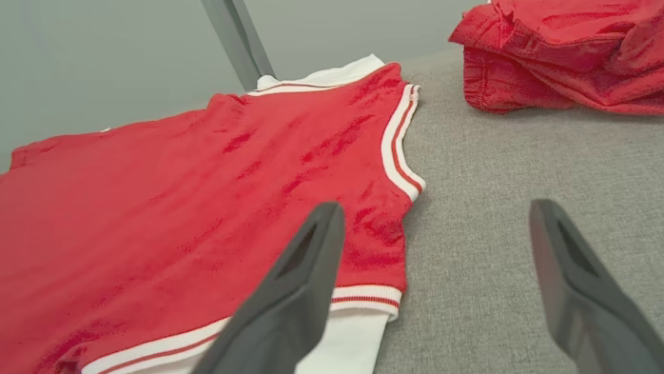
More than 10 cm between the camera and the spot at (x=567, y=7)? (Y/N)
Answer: Y
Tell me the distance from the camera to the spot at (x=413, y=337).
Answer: ~21.0 cm
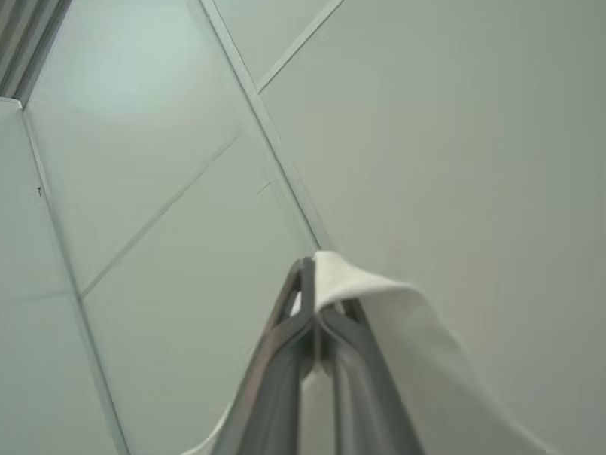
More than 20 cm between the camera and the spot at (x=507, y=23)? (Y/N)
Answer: Y
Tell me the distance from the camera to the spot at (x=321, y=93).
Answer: ~61.1 cm
